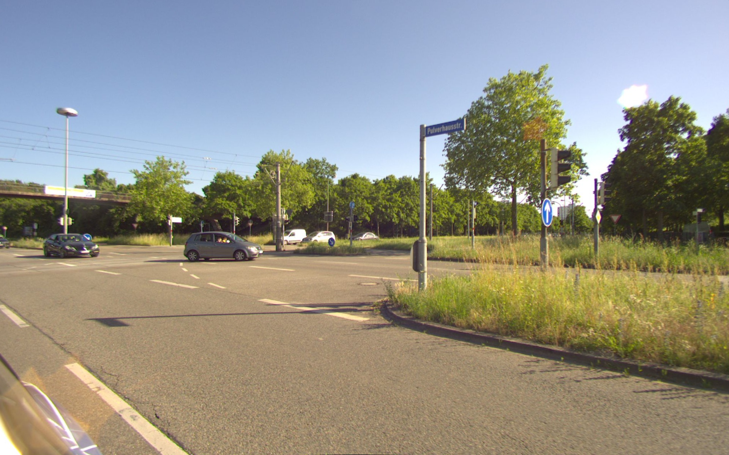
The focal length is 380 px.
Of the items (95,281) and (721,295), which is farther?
(95,281)

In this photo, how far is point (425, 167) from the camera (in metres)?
7.17

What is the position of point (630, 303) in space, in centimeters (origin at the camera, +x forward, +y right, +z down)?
(556, 398, 111)

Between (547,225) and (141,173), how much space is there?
4809 centimetres

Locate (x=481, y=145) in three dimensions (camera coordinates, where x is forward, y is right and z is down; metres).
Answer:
(26.84, 8.71, -5.61)

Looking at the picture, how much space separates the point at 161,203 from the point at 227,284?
3952 cm

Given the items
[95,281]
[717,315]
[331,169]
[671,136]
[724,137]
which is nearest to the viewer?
[717,315]

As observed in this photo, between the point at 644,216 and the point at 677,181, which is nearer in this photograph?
the point at 677,181

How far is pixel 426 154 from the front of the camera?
7222 millimetres

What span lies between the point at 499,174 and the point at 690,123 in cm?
1417

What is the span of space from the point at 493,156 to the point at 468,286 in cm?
2294

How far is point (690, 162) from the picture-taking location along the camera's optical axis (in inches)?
1113

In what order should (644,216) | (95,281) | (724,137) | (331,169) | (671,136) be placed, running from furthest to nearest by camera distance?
(331,169)
(644,216)
(724,137)
(671,136)
(95,281)

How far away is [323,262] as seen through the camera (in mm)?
19448

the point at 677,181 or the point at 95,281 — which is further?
the point at 677,181

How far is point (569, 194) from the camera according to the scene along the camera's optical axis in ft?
84.0

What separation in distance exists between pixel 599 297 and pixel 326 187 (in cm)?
6313

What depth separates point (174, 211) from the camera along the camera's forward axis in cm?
4761

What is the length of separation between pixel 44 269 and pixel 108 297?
11.4 metres

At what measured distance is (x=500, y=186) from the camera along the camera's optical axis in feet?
108

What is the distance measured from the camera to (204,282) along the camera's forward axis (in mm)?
11709

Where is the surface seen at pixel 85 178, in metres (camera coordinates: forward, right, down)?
(77.97, -56.13, -9.47)

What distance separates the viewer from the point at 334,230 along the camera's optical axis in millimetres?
76495
